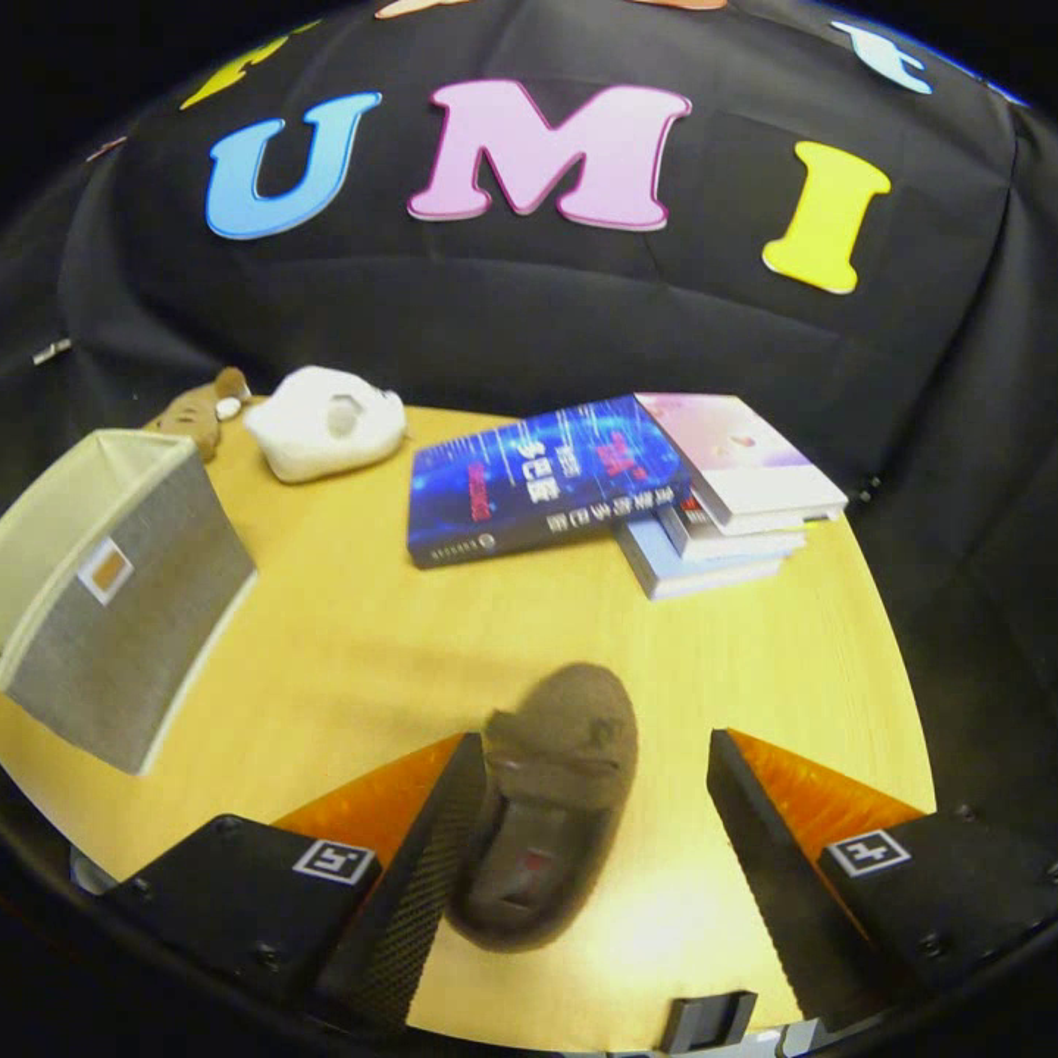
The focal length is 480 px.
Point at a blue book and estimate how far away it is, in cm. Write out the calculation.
Position in the image: (531, 482)
Edge pixels: (408, 517), (670, 443)
Apparent span = sqrt((670 - 408)^2 + (517 - 443)^2) = 272 px
Real span: about 26.2 cm
Depth = focal length * real span / apparent span = 480 * 26.2 / 272 = 46.2 cm
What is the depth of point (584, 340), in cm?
65.6
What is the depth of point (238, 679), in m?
0.30
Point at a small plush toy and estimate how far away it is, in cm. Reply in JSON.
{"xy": [204, 406], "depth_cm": 52.2}
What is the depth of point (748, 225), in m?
0.50
